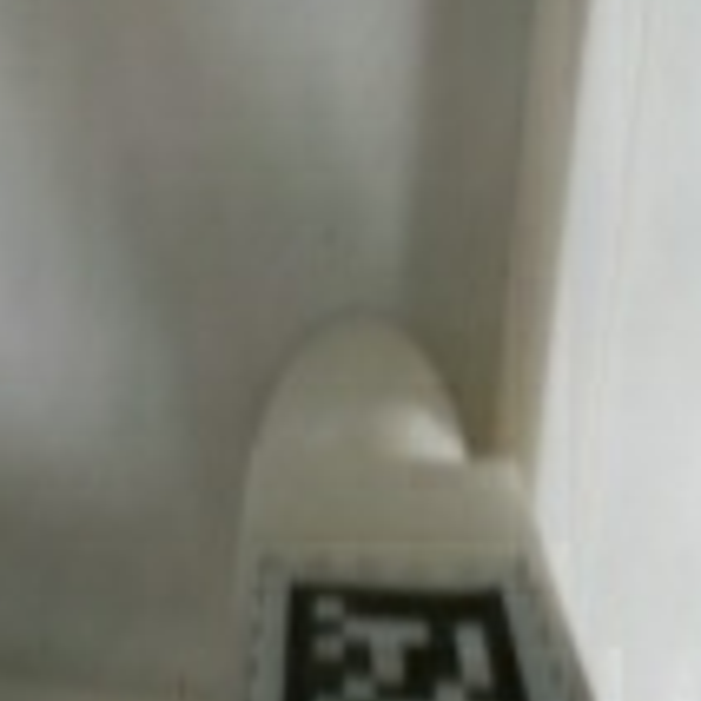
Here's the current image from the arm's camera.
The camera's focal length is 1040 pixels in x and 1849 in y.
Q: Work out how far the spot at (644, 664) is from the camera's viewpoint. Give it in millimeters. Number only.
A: 133
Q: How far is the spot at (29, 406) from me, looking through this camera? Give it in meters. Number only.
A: 0.150
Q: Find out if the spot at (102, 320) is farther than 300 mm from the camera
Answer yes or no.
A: no
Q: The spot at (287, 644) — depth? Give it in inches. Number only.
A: 3.5
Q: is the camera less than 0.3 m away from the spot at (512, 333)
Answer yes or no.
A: yes
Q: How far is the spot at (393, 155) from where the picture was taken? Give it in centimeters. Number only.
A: 15.0
